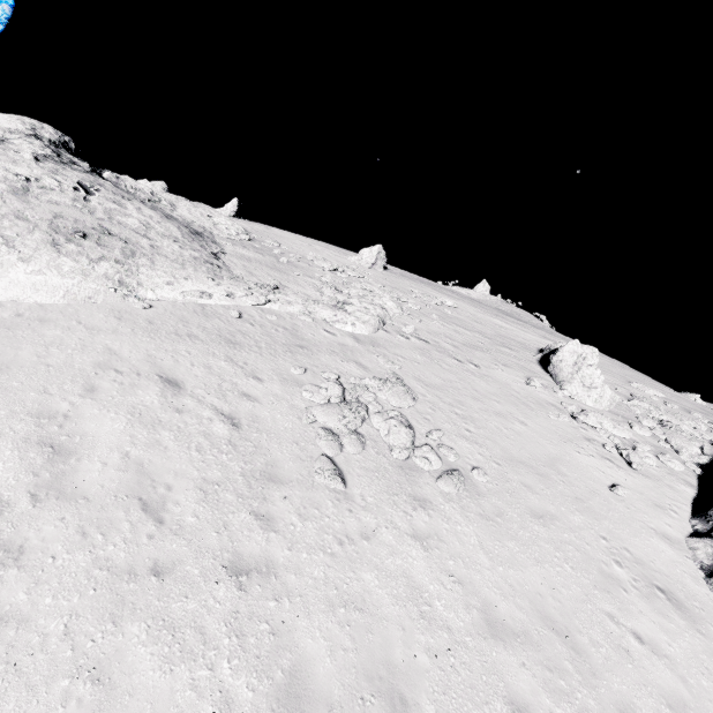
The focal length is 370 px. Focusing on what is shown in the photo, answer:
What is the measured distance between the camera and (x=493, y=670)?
692 centimetres

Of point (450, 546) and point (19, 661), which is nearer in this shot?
point (19, 661)

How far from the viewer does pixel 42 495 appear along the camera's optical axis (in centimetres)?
700

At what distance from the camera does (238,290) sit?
17515 millimetres

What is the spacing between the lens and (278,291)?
2012 centimetres

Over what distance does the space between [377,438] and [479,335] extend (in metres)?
16.0

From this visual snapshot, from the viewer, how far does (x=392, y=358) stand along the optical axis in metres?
17.1

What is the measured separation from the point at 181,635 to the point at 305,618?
204 cm

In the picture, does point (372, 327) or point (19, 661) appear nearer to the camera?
point (19, 661)

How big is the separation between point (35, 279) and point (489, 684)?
53.7 feet

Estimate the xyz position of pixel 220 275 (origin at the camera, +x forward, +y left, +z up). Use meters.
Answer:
(19.04, 6.98, 4.18)

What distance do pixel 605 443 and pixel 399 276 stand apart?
85.6ft

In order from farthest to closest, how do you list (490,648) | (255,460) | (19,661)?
(255,460) → (490,648) → (19,661)

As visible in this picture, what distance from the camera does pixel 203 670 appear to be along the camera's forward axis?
5.60 meters

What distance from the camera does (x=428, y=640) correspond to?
6.99 metres

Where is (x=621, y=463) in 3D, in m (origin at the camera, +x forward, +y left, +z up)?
(14.96, -10.74, -4.33)

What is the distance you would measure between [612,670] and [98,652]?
9.63m

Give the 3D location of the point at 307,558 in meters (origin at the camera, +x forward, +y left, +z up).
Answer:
(7.58, 1.01, -4.18)

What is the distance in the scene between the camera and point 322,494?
9.07 metres

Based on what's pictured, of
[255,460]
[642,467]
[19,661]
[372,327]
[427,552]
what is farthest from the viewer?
[372,327]

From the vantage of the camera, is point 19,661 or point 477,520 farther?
point 477,520

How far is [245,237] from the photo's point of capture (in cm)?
2999

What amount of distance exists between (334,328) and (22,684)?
587 inches
